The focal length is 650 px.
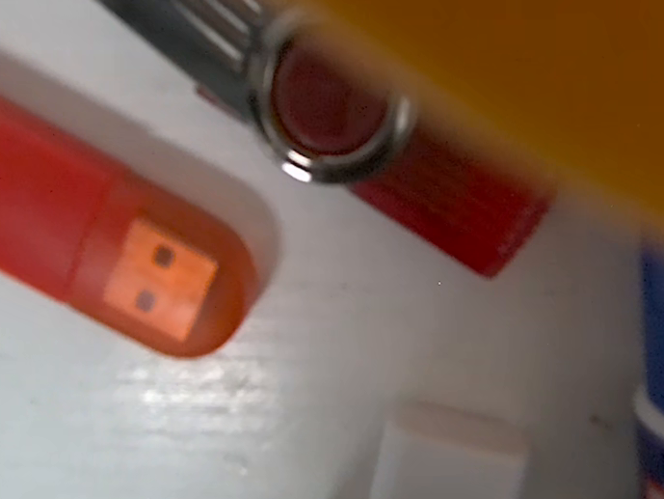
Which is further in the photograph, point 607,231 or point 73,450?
point 73,450

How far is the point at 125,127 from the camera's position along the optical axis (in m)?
0.084

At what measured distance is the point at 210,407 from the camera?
0.096m

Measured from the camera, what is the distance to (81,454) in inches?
3.98

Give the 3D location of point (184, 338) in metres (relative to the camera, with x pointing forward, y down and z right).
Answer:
(0.083, 0.010, -0.018)

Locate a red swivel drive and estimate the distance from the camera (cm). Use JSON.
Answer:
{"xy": [329, 111], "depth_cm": 7.0}

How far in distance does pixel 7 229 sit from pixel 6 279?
1.7 centimetres

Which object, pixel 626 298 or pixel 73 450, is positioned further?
pixel 73 450

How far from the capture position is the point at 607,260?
0.079m

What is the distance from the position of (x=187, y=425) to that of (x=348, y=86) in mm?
54

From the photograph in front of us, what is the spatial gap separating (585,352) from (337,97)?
0.149 ft

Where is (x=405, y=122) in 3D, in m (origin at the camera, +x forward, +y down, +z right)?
(0.070, -0.013, 0.008)

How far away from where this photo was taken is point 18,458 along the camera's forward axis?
4.04 inches

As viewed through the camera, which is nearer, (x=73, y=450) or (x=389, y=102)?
(x=389, y=102)

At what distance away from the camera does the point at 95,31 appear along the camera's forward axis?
81 mm

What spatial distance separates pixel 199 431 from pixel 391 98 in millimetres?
55

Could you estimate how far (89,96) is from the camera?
0.275 ft

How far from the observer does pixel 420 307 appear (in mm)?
86
